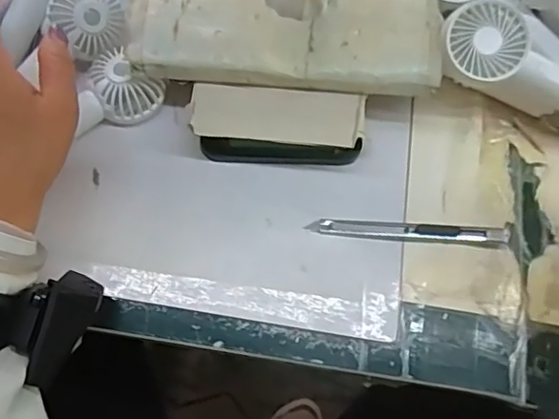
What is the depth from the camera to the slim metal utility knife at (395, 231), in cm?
39.1
